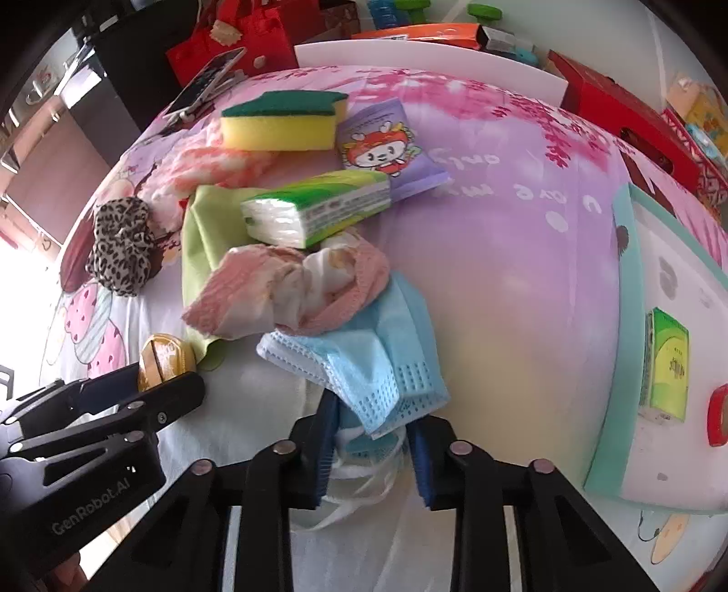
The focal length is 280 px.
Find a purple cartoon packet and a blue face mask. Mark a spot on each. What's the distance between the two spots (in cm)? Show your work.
Purple cartoon packet: pixel (375, 138), depth ≈ 15.5 cm
Blue face mask: pixel (380, 360), depth ≈ 9.4 cm
Difference in the image plane ≈ 13.3 cm
Depth difference = 15.5 - 9.4 = 6.1 cm
Total distance = sqrt(difference in the image plane^2 + depth difference^2) = sqrt(13.3^2 + 6.1^2) = 14.6 cm
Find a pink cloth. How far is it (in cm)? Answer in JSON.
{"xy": [261, 288], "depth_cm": 8.1}
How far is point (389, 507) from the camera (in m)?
0.10
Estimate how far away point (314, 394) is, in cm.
12.5
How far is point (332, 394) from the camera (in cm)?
10.5
